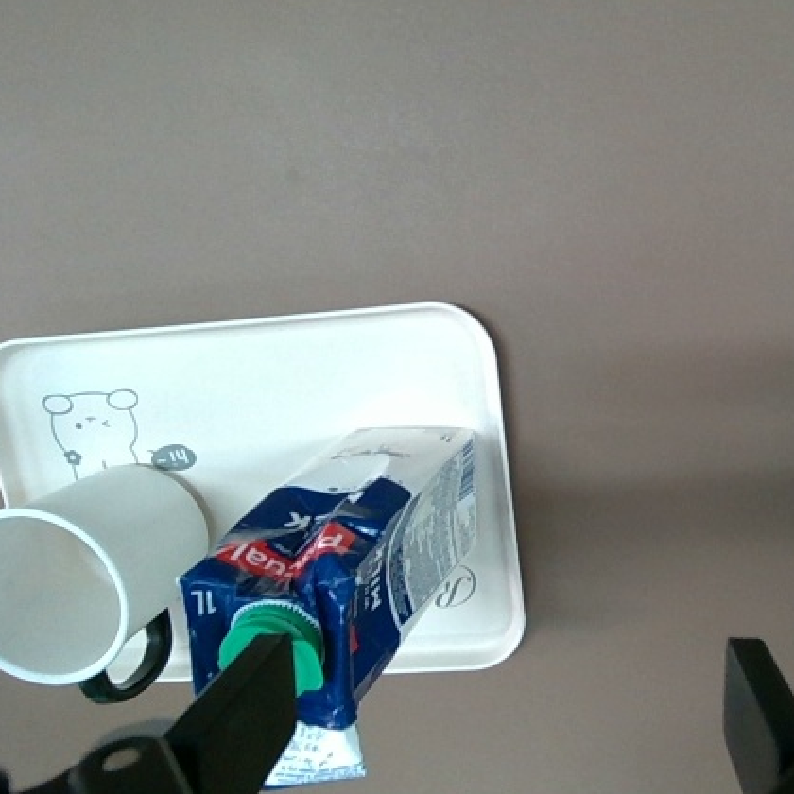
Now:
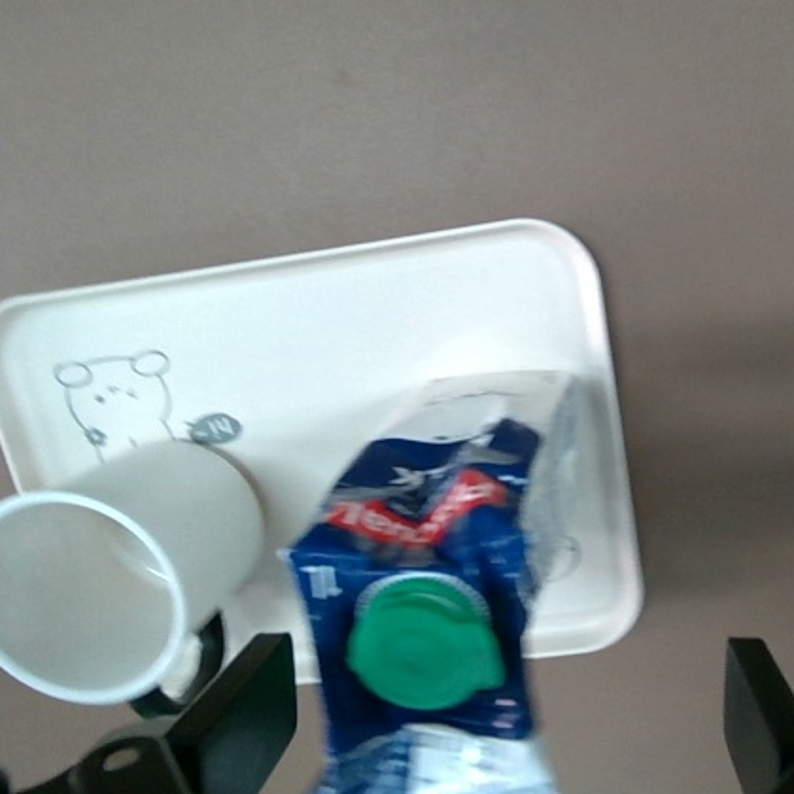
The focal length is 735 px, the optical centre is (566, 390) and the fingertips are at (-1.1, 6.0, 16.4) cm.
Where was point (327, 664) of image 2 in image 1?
[200, 666]
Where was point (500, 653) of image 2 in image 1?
[324, 664]
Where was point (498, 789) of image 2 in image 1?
[321, 766]
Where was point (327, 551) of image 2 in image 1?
[209, 580]
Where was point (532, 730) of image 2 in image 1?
[348, 724]
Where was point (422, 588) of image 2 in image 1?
[271, 613]
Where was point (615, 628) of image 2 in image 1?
[504, 650]
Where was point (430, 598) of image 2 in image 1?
[274, 620]
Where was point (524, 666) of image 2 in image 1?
[359, 676]
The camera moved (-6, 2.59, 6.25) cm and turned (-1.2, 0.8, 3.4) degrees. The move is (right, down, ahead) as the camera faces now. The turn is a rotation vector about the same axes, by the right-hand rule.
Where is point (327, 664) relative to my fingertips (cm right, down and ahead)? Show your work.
In image 1: (200, 666)
Lens distortion: small
Corrected for the turn = (200, 666) rotated by (1.2, -0.8, -3.4) degrees = (207, 672)
Shift in x = 207 − 327 = -120 px
Pixels from centre = 207 − 566 = -359 px
Depth = (focal length × move right − pixels from centre × move ahead) ÷ shift = (735 × (-6) − (-359) × 6.25) ÷ (-120) = (-4410 − (-2243.75)) ÷ (-120) = -2166.25 ÷ (-120) = 18.1 cm
Right of the camera = (x − centre x) × depth ÷ focal length = (327 − 566) × 18.1 ÷ 735 = -5.9 cm
Down from the camera = (y − centre y) × depth ÷ focal length = (664 − 390) × 18.1 ÷ 735 = 6.7 cm
From the fingertips = (right, down, depth) − fingertips = (-5.9, 6.7, 18.1) − (-1.1, 6.0, 16.4) = (-4.8, 0.7, 1.7) cm
Between the fingers? no
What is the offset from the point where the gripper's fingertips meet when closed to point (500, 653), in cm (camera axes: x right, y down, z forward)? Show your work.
In image 1: (324, 664)
Lens distortion: small
Corrected for the turn = (324, 664) rotated by (1.2, -0.8, -3.4) degrees = (331, 662)
Shift in x = 331 − 500 = -169 px
Pixels from centre = 331 − 566 = -235 px
Depth = (focal length × move right − pixels from centre × move ahead) ÷ shift = (735 × (-6) − (-235) × 6.25) ÷ (-169) = (-4410 − (-1468.75)) ÷ (-169) = -2941.25 ÷ (-169) = 17.4 cm
Right of the camera = (x − centre x) × depth ÷ focal length = (500 − 566) × 17.4 ÷ 735 = -1.6 cm
Down from the camera = (y − centre y) × depth ÷ focal length = (653 − 390) × 17.4 ÷ 735 = 6.2 cm
From the fingertips = (right, down, depth) − fingertips = (-1.6, 6.2, 17.4) − (-1.1, 6.0, 16.4) = (-0.5, 0.2, 1.0) cm
Between the fingers? maybe
